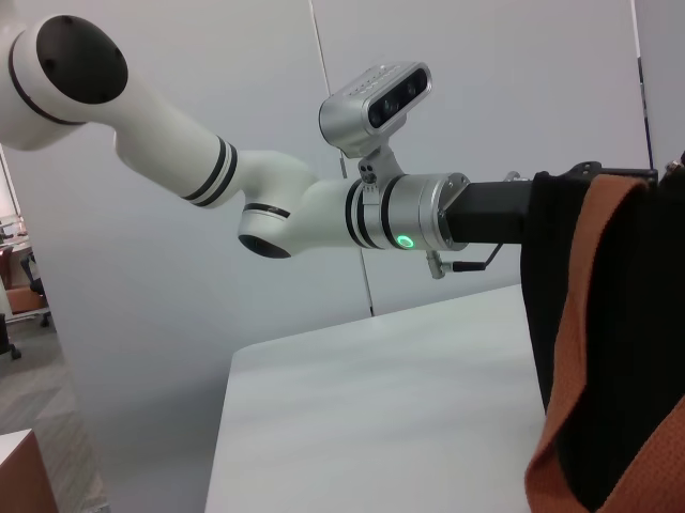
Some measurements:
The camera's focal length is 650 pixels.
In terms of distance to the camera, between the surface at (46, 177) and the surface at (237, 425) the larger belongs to the surface at (46, 177).
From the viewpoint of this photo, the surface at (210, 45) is 77.2 cm away.
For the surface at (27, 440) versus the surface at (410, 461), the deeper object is the surface at (27, 440).
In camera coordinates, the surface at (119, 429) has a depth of 84.2 cm.
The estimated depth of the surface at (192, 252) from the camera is 81.4 cm.
